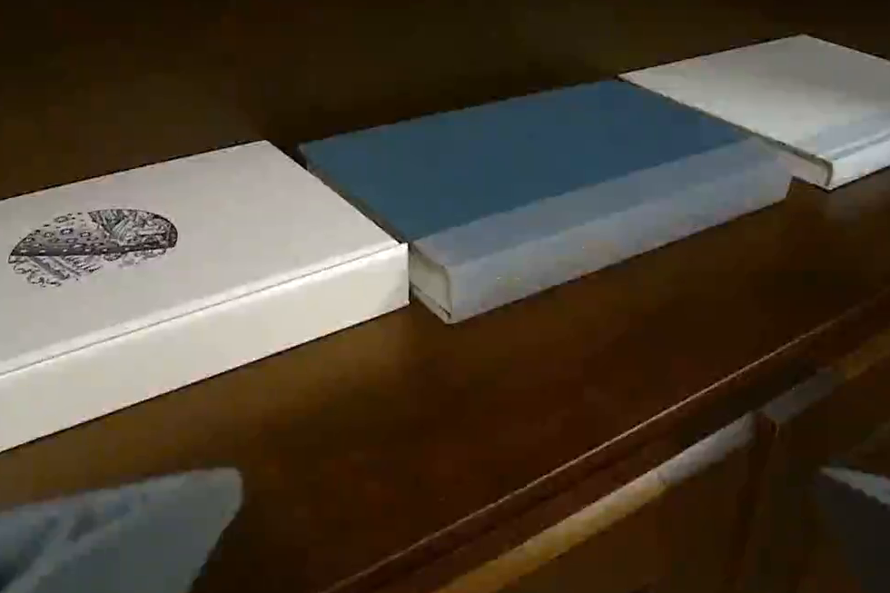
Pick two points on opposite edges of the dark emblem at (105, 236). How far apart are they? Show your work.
Actual span ≈ 7.1 cm
Edges: (10, 264), (167, 219)
Span in the image = sqrt((167 - 10)^2 + (264 - 219)^2) = 163 px
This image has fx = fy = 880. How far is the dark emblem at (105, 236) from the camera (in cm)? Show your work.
Depth = focal length * actual span / span in the image = 880 * 7.1 / 163 = 38.3 cm
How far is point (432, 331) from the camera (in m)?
0.40
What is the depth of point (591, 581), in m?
0.33
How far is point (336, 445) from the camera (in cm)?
33.0
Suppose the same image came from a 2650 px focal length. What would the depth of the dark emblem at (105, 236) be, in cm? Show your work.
Depth = focal length * actual span / span in the image = 2650 * 7.1 / 163 = 115.4 cm
